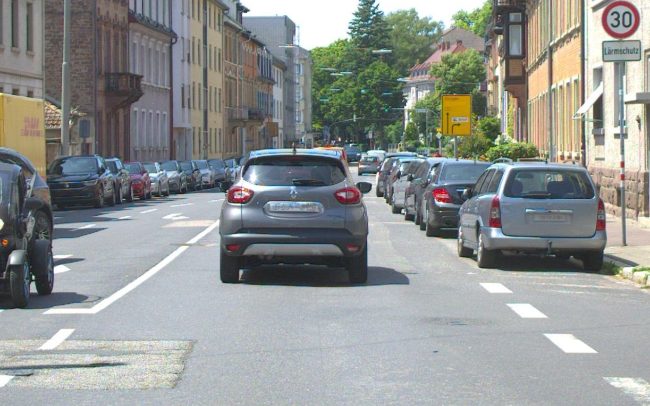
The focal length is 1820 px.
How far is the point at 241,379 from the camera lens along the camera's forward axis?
1239cm

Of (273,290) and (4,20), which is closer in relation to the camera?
(273,290)

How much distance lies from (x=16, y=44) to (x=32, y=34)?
3277mm

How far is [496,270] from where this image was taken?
24241mm

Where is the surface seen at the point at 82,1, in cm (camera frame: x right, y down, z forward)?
(-957, -791, 7175)

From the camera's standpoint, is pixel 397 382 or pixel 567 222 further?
pixel 567 222

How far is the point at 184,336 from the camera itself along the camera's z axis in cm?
1519

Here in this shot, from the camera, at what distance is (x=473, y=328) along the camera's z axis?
52.8 ft

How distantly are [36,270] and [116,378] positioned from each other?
5.59 meters

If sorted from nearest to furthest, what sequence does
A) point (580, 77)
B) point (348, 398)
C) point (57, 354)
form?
1. point (348, 398)
2. point (57, 354)
3. point (580, 77)

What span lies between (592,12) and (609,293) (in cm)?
2850

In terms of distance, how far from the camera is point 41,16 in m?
66.0

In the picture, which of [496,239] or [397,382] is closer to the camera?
[397,382]

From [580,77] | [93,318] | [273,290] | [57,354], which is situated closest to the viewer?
[57,354]

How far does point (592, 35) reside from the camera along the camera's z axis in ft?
154

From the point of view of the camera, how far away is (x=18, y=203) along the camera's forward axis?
18781mm

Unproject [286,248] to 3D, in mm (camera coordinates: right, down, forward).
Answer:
(-428, 513, 20480)

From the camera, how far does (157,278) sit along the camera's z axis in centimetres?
2218

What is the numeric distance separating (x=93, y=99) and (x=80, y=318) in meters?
63.5

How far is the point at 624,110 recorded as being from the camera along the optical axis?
1621 inches

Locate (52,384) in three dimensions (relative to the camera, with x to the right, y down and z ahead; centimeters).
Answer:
(-181, 120, 1210)

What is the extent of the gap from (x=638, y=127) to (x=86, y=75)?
37606 mm

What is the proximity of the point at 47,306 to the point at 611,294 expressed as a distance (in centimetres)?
630
